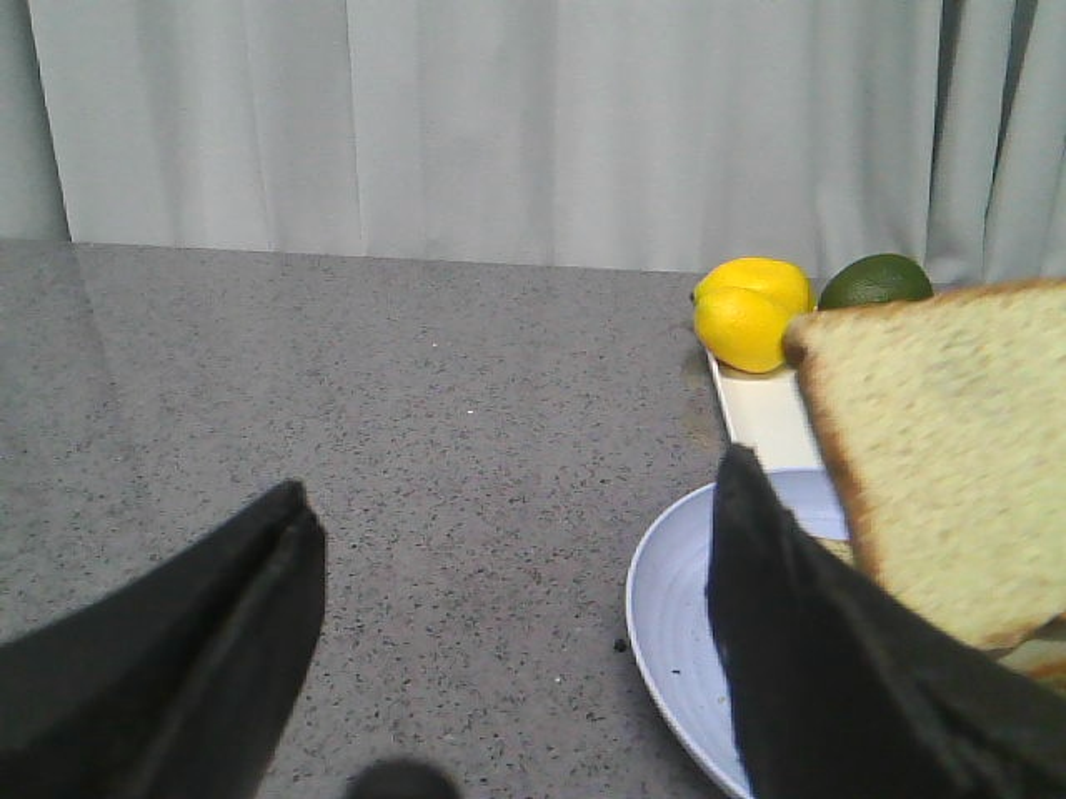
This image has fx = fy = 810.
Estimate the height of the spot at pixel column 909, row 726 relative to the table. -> ~221 mm
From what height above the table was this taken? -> ~282 mm
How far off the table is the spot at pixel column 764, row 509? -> ~218 mm
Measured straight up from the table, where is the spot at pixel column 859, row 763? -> ~211 mm
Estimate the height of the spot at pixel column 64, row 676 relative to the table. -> ~228 mm
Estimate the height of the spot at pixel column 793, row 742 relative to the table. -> ~201 mm
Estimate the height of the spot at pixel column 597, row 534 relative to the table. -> ~0 mm
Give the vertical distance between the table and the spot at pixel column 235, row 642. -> ~219 mm
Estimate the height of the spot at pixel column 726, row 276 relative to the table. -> ~54 mm
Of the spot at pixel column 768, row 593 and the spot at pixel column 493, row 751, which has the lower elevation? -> the spot at pixel column 493, row 751
